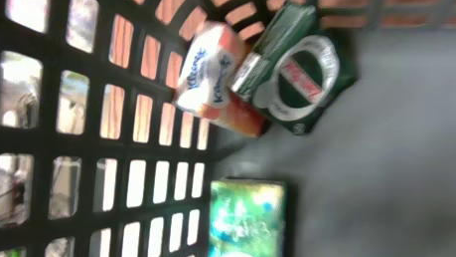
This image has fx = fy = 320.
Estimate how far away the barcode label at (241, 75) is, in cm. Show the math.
Actual span ≈ 2.5 cm
Edges: (232, 90), (255, 53)
Span in pixels = √((255 − 232)² + (90 − 53)²) = 44 px
Depth = focal length × actual span / span in pixels = 320 × 2.5 / 44 = 18.2 cm
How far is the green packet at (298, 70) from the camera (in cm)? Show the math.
Actual span ≈ 6.4 cm
Edges: (266, 115), (329, 29)
Span in pixels = √((329 − 266)² + (115 − 29)²) = 107 px
Depth = focal length × actual span / span in pixels = 320 × 6.4 / 107 = 19.1 cm
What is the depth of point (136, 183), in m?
0.177
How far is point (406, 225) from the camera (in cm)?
22.1
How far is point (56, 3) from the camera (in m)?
0.120
